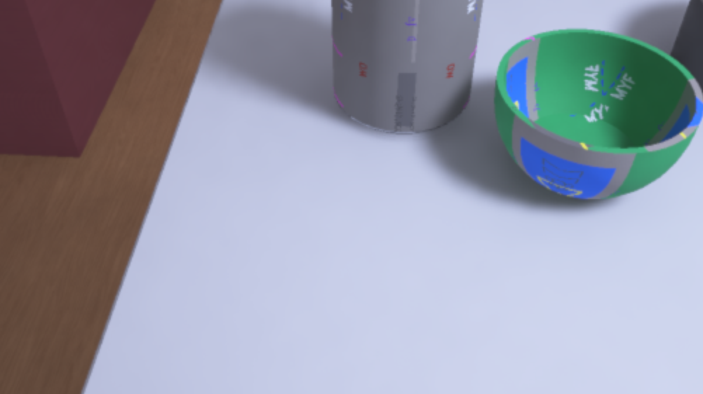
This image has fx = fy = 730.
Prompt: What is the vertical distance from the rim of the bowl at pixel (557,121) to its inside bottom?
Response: 41mm

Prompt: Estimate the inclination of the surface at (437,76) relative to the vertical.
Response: 0°

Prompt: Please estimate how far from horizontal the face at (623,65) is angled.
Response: 83°

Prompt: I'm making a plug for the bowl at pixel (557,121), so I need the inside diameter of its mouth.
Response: 84mm

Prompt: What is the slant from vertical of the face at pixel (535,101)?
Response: 32°

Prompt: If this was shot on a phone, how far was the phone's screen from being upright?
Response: 47°

